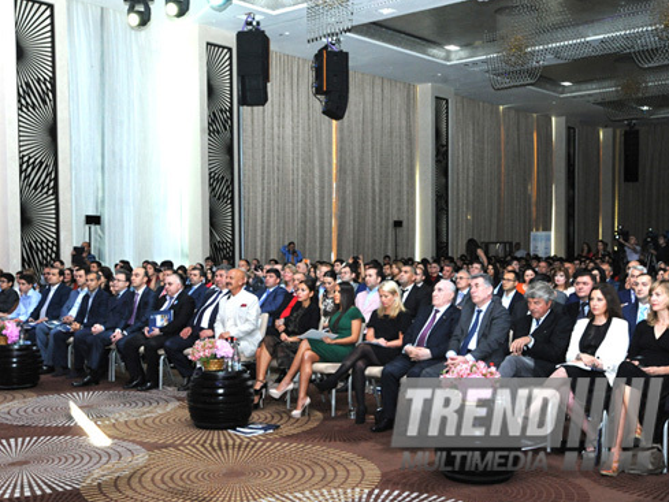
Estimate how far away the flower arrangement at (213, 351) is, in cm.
590.2
